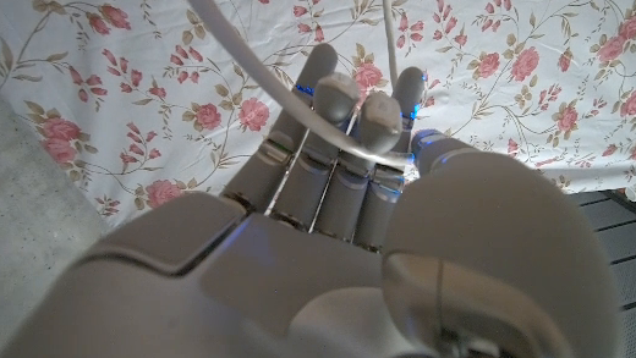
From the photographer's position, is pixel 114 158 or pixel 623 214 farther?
pixel 623 214

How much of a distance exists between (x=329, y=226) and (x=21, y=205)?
79.7cm

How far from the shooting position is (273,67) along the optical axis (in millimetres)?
525

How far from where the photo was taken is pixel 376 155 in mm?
109

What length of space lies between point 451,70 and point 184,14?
0.516 meters

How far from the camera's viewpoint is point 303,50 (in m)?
0.512

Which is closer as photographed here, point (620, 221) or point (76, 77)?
point (76, 77)

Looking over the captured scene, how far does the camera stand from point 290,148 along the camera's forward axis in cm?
11.4

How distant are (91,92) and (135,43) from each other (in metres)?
0.123

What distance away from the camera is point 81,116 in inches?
21.43

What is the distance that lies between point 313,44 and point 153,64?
286 mm

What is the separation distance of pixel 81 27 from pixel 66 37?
30 millimetres

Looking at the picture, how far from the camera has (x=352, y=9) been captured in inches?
19.03

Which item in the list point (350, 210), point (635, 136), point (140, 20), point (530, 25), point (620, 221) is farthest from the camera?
point (620, 221)

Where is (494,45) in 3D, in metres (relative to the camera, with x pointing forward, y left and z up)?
(0.535, -0.372, 0.259)

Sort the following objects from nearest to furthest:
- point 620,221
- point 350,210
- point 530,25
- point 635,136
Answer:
point 350,210 < point 530,25 < point 635,136 < point 620,221

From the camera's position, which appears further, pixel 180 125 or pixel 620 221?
pixel 620 221

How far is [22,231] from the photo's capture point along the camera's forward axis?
0.621 metres

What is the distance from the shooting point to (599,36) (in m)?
0.543

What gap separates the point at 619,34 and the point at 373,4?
0.577 meters

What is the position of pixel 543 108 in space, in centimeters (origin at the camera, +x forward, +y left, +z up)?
(61.5, -55.2, 16.0)

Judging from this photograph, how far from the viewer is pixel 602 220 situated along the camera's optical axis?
1562 mm

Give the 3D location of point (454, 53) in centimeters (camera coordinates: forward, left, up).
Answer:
(53.5, -28.4, 24.1)
